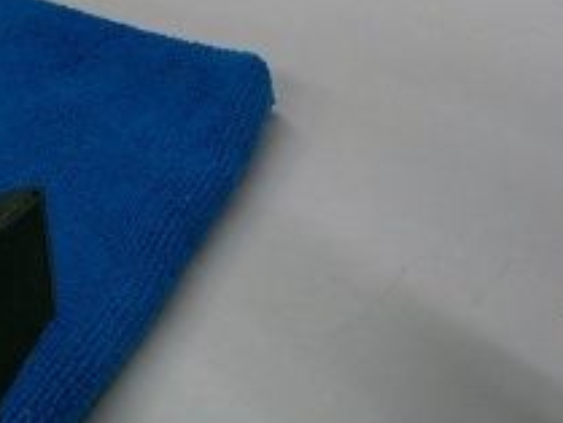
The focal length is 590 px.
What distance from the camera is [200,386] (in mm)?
144

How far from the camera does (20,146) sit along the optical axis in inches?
7.12

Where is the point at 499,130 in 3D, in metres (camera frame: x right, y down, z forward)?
(0.062, -0.023, 0.169)

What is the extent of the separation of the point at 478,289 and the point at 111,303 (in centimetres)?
9.1

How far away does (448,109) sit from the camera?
0.578 ft

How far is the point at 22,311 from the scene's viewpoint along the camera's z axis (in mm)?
81

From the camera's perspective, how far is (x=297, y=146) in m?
0.18

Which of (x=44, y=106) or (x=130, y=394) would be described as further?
(x=44, y=106)

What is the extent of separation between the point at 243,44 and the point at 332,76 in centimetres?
3.7

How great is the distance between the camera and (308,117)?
0.602ft

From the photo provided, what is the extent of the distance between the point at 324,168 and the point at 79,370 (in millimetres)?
85

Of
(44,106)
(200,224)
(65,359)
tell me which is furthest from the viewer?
(44,106)

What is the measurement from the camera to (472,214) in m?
0.16

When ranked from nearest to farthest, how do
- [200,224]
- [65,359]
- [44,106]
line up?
[65,359], [200,224], [44,106]

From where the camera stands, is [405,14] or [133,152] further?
[405,14]

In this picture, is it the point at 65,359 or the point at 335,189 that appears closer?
the point at 65,359

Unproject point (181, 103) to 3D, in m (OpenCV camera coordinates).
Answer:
(-0.030, -0.032, 0.172)

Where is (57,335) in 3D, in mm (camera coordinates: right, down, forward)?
(-54, 30, 141)

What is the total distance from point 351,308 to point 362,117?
6.2 centimetres

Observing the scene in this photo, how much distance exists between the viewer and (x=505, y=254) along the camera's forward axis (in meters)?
0.15

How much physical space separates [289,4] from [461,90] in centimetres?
7.4

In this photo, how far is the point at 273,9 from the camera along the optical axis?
0.21 metres

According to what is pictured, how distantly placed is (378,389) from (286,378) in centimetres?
2.1
